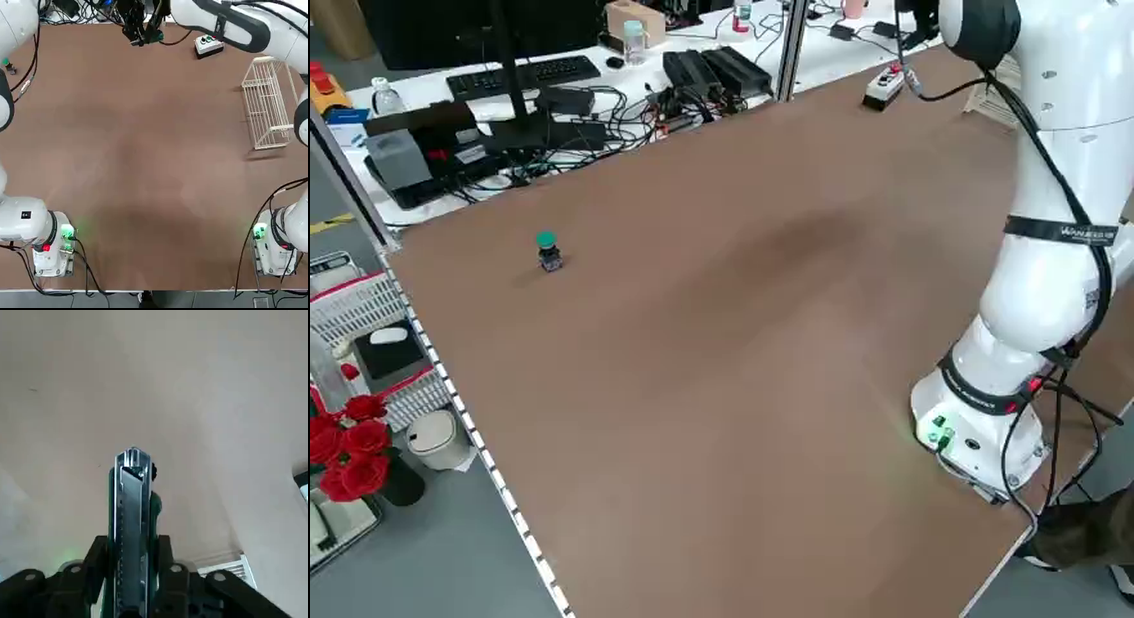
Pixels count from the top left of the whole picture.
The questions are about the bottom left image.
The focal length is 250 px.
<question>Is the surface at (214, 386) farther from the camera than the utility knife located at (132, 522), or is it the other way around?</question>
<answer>the surface at (214, 386)</answer>
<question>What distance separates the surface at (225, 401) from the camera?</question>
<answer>approximately 47.2 centimetres</answer>
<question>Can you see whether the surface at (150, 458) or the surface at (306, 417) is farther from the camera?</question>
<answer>the surface at (306, 417)</answer>
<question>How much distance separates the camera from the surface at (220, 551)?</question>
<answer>approximately 72.0 centimetres</answer>
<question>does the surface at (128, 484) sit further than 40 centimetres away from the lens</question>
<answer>nope</answer>
